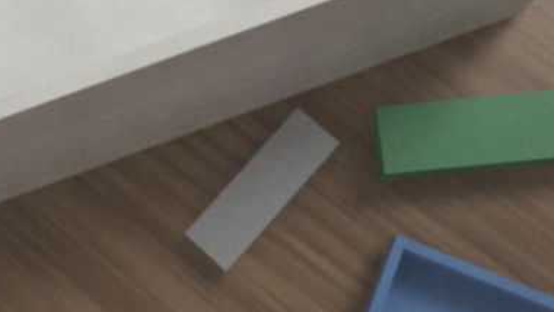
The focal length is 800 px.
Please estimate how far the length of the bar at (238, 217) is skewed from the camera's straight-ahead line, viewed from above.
approximately 41 deg
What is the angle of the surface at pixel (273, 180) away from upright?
approximately 90 deg
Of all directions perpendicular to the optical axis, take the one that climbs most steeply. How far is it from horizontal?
approximately 11 deg
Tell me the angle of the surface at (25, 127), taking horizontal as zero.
approximately 90 deg
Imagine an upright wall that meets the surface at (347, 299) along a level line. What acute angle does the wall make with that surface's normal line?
approximately 0 deg
